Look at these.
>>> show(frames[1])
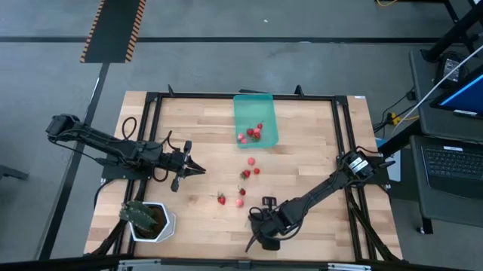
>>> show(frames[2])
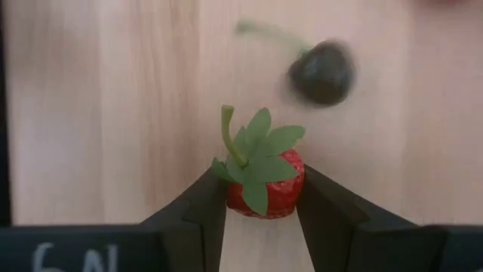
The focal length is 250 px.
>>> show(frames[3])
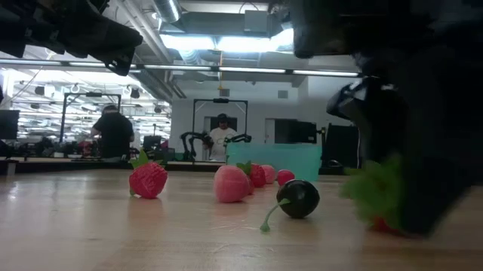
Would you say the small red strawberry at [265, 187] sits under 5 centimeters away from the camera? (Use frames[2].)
No
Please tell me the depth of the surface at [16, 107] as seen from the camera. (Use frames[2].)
12.0 centimeters
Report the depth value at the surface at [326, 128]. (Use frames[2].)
11.2 centimeters
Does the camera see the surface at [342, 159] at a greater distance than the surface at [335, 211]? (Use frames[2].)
Yes
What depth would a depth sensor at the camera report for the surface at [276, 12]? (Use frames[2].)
11.1 centimeters
